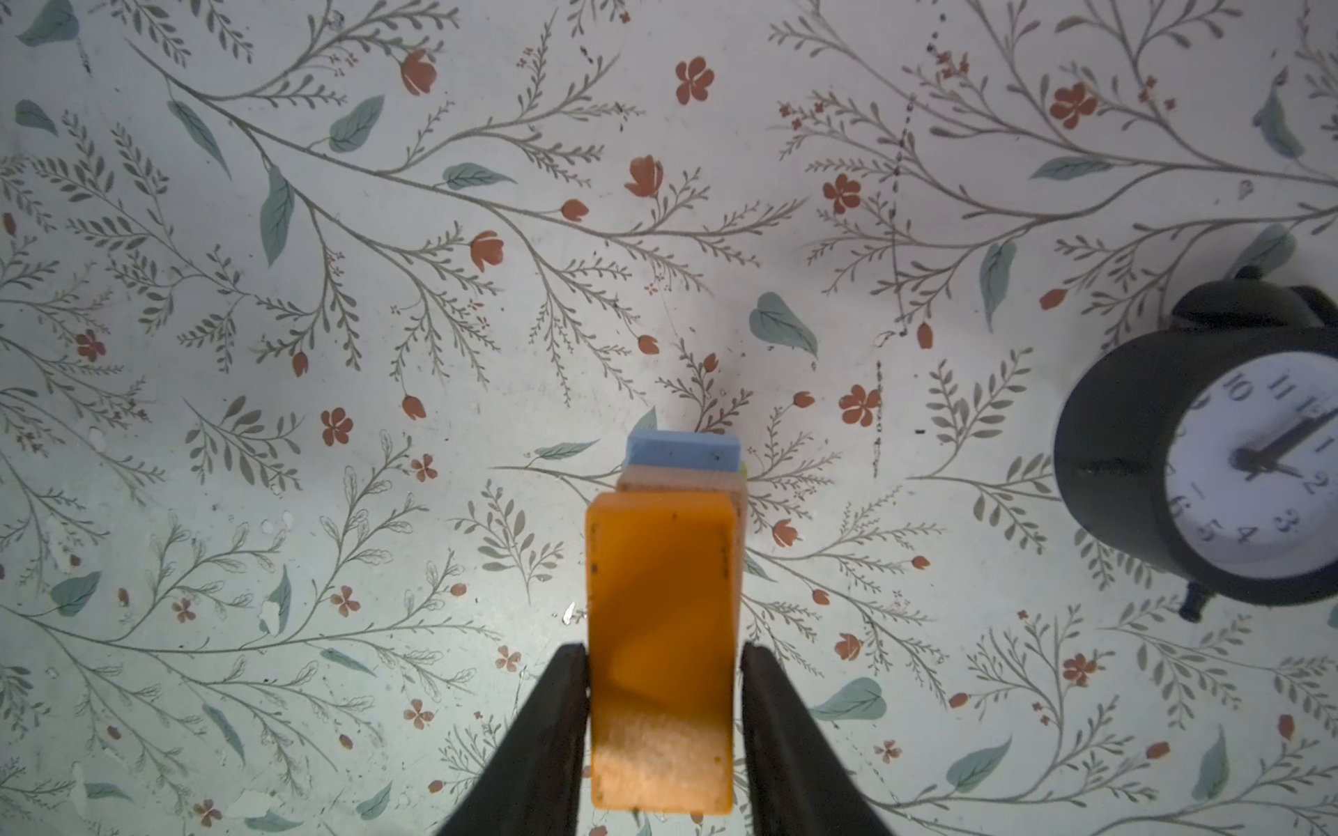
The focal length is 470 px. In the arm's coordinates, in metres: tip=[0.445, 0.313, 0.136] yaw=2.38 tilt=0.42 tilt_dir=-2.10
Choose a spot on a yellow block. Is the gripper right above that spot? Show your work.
Yellow block: at (662, 559)
Going straight down, the gripper lands at: (660, 675)
Error right in the image ≈ 0.001 m
Error up in the image ≈ 0.025 m
Image right, in the arm's axes = (cos(yaw), sin(yaw)) = (cos(2.38), sin(2.38)) = (-0.724, 0.690)
Image up, in the arm's axes = (-sin(yaw), cos(yaw)) = (-0.690, -0.724)
Move = error right · image right + error up · image up = 0.001 · (-0.724, 0.690) + 0.025 · (-0.690, -0.724) = (-0.018, -0.017) m
Target = tip + move = (0.445, 0.313) + (-0.018, -0.017) = (0.427, 0.296) m
Distance to move = √((-0.018)² + (-0.017)²) = 0.025 m
Lined up (within 0.02 m)? 0.025 ≥ 0.02, so no
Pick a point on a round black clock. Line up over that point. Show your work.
Round black clock: at (1196, 442)
Going straight down, the gripper lands at: (660, 675)
Error right in the image ≈ 0.178 m
Error up in the image ≈ 0.035 m
Image right, in the arm's axes = (cos(yaw), sin(yaw)) = (cos(2.38), sin(2.38)) = (-0.724, 0.690)
Image up, in the arm's axes = (-sin(yaw), cos(yaw)) = (-0.690, -0.724)
Move = error right · image right + error up · image up = 0.178 · (-0.724, 0.690) + 0.035 · (-0.690, -0.724) = (-0.153, 0.097) m
Target = tip + move = (0.445, 0.313) + (-0.153, 0.097) = (0.292, 0.410) m
Distance to move = √((-0.153)² + 0.097²) = 0.181 m
Lined up before moving (within 0.02 m)? 0.181 ≥ 0.02, so no
